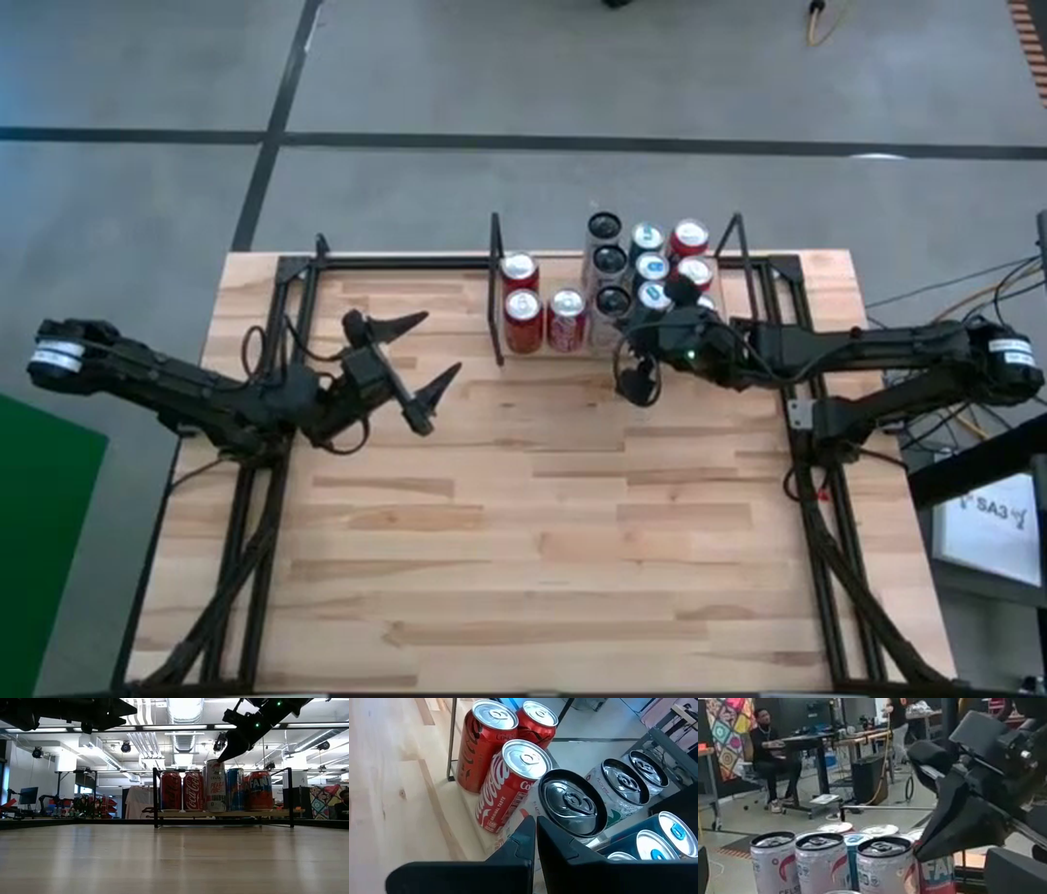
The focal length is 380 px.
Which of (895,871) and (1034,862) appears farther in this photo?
(895,871)

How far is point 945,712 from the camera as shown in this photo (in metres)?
1.162

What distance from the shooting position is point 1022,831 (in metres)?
0.348

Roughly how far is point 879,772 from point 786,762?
3.719 ft

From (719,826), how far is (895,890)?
434.6 cm

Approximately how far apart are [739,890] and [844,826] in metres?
2.388

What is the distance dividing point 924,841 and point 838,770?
5090 millimetres

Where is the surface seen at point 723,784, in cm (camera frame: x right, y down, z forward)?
(-223.7, -17.8, 544.1)

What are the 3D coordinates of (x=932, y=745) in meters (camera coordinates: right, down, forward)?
(0.061, -0.053, 0.415)

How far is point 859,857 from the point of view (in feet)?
1.217

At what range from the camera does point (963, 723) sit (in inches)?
13.91

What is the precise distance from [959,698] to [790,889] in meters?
0.887

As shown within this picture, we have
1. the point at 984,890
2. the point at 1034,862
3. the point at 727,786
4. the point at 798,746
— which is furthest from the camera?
the point at 727,786

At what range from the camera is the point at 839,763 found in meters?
5.454

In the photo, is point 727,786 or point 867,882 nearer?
point 867,882

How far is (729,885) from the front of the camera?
277.8 cm

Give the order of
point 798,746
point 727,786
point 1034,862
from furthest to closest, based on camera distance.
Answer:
1. point 727,786
2. point 798,746
3. point 1034,862

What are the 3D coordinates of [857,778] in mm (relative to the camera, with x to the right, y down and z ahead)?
(-201, -213, 4626)

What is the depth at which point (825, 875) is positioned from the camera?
39.3cm

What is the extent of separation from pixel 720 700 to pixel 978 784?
5.714m

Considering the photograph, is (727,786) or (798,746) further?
(727,786)

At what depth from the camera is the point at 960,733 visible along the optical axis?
0.351 meters

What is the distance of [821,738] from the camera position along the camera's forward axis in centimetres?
433.7
